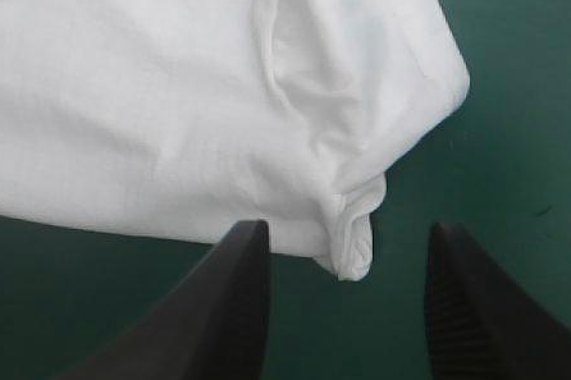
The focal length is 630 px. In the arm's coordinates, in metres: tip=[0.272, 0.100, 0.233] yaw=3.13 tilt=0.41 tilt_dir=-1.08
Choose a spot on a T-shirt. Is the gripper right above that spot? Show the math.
T-shirt: pixel (355, 207)
Going straight down, the gripper lands at: (414, 175)
Offset right in the picture ≈ -0.022 m
Offset up in the picture ≈ -0.011 m
Picture right, in the arm's axes = (cos(yaw), sin(yaw)) = (cos(3.13), sin(3.13)) = (-1.000, 0.012)
Picture up, in the arm's axes = (-sin(yaw), cos(yaw)) = (-0.012, -1.000)
Move = offset right × picture right + offset up × picture up = -0.022 × (-1.000, 0.012) + (-0.011) × (-0.012, -1.000) = (0.022, 0.011) m
Goal = tip + move = (0.272, 0.100) + (0.022, 0.011) = (0.294, 0.111) m
Distance to move = √(0.022² + 0.011²) = 0.025 m
Lined up (within 0.02 m)? 0.025 ≥ 0.02, so no
